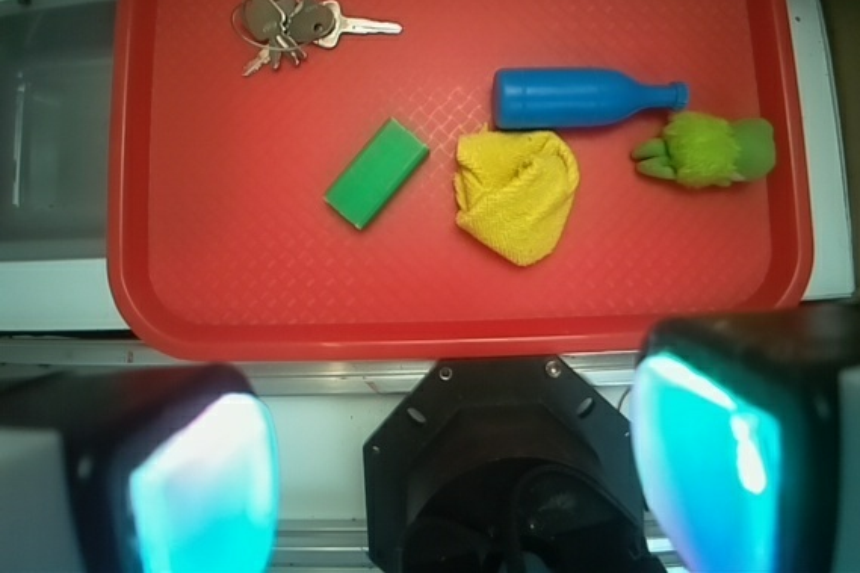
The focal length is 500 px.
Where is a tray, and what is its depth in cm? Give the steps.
Location: (212, 286)
Edges: (112, 118), (796, 98)
Span in the image = sqrt((796 - 112)^2 + (118 - 98)^2) = 684 px
Actual span ≈ 40.9 cm
Distance from the camera = focal length * actual span / span in the image = 500 * 40.9 / 684 = 29.9 cm
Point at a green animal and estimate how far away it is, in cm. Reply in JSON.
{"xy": [708, 147], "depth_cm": 26.9}
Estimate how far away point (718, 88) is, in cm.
30.5
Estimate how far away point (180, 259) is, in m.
0.292
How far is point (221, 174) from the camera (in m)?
0.296
